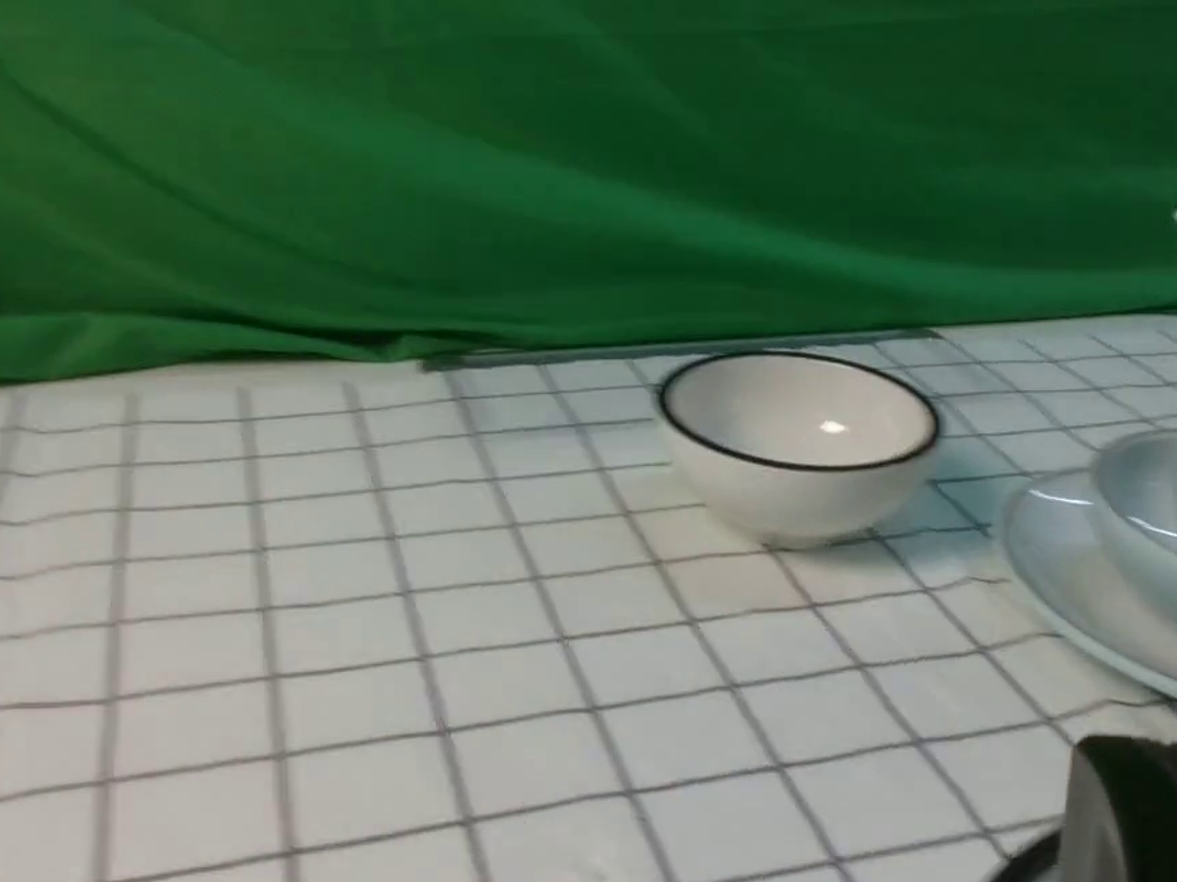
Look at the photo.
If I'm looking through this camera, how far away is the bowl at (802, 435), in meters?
That's 0.517 meters.
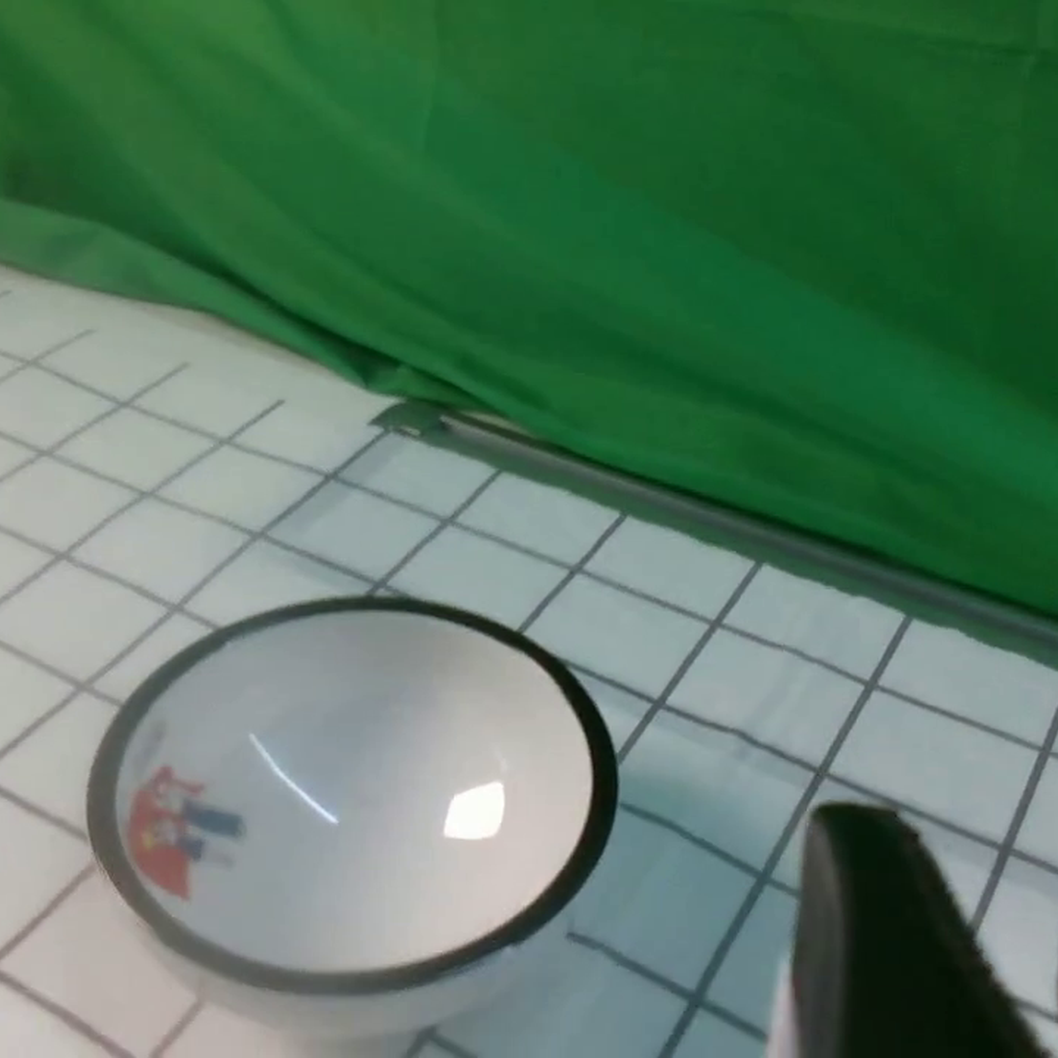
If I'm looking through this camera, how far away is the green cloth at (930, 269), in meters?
That's 0.377 meters.
